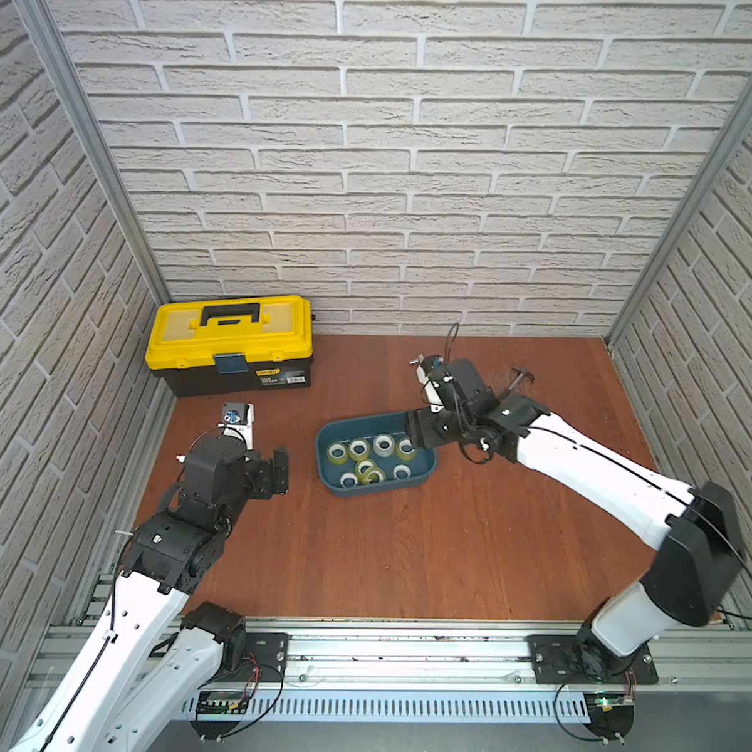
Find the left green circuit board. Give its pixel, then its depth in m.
(207, 702), 0.738 m
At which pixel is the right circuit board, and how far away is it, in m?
(608, 712), 0.722 m
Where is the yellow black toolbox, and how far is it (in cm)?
(202, 346), 98.8 cm
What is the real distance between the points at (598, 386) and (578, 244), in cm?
35.1
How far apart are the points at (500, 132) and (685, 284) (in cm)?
52.8
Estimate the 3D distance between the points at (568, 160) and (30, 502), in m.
1.147
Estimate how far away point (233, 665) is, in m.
0.671
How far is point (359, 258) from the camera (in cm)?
108.7
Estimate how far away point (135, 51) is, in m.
0.763
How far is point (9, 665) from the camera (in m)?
0.696
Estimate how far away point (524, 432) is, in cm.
55.8
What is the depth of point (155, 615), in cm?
45.2
